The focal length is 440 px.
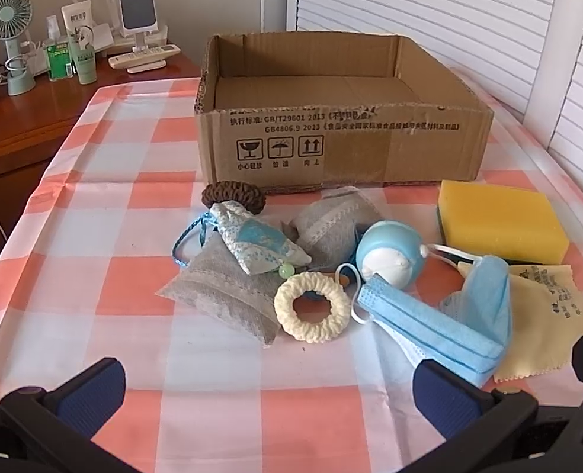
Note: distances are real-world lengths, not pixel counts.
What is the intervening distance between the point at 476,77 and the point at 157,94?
18.86 inches

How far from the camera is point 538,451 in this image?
7.8 centimetres

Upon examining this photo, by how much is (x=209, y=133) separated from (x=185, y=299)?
0.129m

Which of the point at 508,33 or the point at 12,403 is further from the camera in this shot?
the point at 508,33

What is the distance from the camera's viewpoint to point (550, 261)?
0.302 metres

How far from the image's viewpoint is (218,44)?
0.507 meters

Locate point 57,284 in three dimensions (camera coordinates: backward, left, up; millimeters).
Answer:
(-289, 170, -34)

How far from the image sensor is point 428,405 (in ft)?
0.398

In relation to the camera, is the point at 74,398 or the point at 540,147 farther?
the point at 540,147

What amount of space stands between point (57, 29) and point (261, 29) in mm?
576

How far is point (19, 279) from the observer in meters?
0.283

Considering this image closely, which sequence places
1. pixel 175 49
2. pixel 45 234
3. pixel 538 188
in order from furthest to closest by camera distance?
1. pixel 175 49
2. pixel 538 188
3. pixel 45 234

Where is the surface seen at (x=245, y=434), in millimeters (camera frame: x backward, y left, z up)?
(-216, 24, -104)

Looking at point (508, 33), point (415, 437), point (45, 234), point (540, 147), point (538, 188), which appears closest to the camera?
point (415, 437)

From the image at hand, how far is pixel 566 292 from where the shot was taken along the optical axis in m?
0.288

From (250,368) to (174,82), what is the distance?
44.0 cm

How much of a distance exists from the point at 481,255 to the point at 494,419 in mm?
252

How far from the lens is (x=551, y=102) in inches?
19.01

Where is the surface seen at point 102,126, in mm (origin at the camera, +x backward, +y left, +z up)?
(-461, 213, 128)

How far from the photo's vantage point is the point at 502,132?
1.607ft

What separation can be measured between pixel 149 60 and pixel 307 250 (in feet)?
2.042

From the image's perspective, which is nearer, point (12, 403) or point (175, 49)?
point (12, 403)

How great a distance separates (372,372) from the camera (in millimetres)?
246
